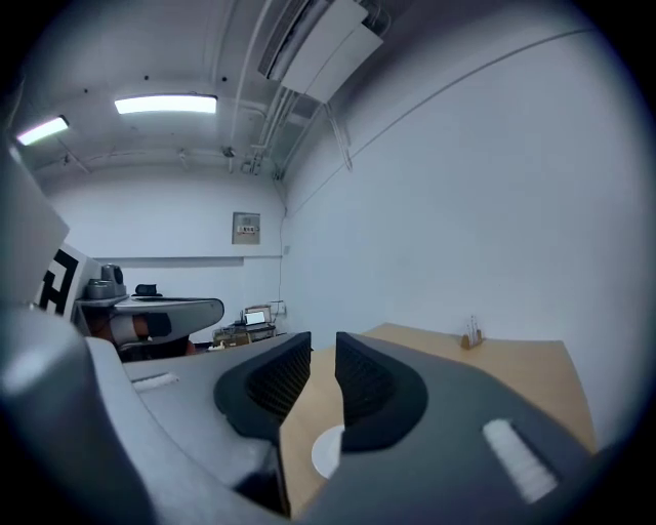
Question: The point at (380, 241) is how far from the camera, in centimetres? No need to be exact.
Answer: around 121 centimetres

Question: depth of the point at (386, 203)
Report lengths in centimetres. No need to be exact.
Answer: around 115 centimetres

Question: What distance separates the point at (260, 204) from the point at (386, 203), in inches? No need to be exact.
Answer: around 100 inches

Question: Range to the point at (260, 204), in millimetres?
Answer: around 2836 millimetres

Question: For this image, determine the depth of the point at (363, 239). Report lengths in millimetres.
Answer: around 1367 millimetres

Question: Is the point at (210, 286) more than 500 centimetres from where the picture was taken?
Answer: nope

